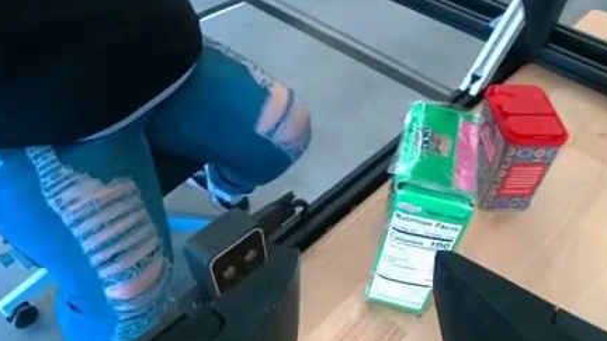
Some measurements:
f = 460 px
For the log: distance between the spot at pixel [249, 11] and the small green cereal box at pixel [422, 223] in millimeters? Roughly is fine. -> 2233 mm
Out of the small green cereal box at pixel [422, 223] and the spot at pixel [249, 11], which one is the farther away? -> the spot at pixel [249, 11]
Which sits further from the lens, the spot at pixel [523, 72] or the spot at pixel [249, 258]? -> the spot at pixel [523, 72]
